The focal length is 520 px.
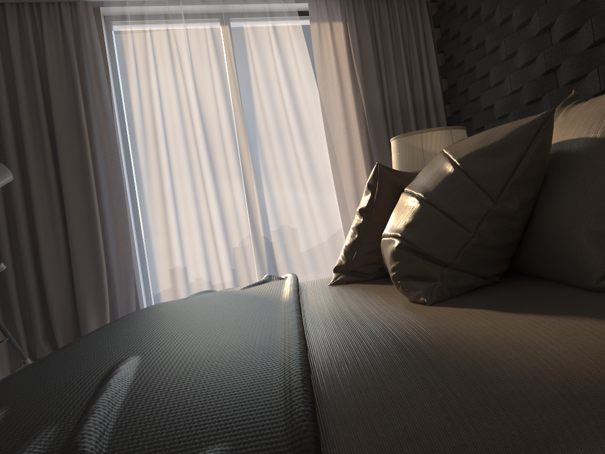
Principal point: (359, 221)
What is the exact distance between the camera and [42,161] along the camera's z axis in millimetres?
3349

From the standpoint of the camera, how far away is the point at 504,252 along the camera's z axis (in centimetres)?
127

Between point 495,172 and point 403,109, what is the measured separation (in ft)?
10.0

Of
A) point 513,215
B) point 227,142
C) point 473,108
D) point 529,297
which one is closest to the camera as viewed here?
point 529,297

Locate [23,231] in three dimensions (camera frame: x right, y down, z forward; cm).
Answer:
(-210, 6, 325)

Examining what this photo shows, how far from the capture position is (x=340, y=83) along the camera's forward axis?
13.0 feet

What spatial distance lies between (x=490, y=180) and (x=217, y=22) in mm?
3136

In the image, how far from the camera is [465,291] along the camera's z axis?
1221 mm

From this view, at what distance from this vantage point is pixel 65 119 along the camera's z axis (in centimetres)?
338

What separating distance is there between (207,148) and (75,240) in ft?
3.46

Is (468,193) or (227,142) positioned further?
(227,142)

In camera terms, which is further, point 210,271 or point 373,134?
point 373,134

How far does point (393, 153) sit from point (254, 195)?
1.27 m

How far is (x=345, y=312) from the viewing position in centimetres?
122

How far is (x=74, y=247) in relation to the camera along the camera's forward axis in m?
3.29

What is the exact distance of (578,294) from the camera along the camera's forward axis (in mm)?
1043

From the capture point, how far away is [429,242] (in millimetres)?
1232

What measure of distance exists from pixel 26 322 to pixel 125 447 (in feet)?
10.7

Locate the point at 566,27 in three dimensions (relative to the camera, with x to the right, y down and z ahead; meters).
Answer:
(0.90, -0.85, 2.27)

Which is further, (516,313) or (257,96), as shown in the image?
(257,96)

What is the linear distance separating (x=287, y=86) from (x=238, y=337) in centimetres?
317

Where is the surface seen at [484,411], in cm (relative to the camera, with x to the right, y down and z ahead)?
(16, 24, 65)

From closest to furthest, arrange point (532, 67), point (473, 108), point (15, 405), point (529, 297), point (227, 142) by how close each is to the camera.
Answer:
point (15, 405) → point (529, 297) → point (532, 67) → point (473, 108) → point (227, 142)
